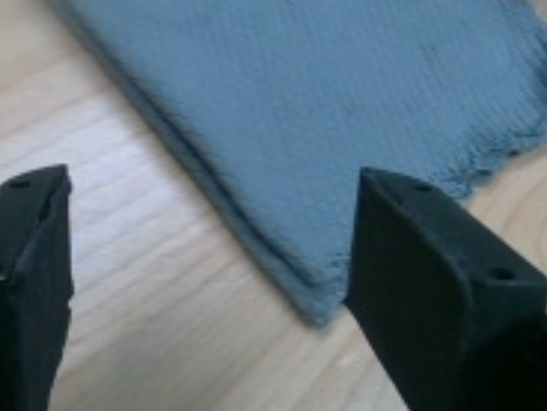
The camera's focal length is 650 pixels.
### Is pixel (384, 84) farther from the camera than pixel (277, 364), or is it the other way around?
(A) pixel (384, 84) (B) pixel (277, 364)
(A)

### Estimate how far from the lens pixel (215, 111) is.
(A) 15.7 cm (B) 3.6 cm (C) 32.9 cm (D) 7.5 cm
(A)

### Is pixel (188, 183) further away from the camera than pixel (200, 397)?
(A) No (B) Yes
(B)

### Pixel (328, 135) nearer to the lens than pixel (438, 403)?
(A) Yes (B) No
(B)

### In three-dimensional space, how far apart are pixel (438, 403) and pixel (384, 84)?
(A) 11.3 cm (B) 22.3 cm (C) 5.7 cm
(A)

